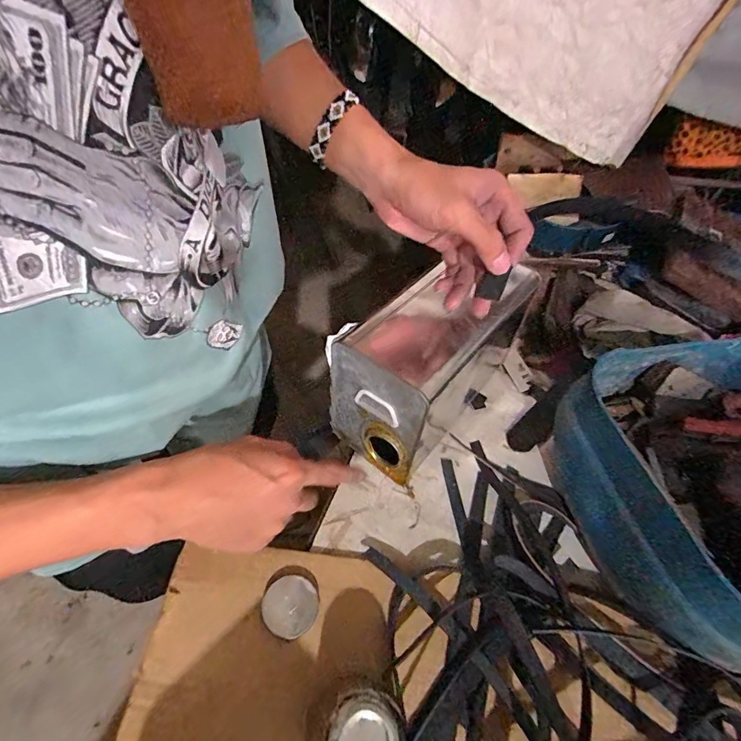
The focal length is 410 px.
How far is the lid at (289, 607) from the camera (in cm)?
36.3
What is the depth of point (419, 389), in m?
0.41
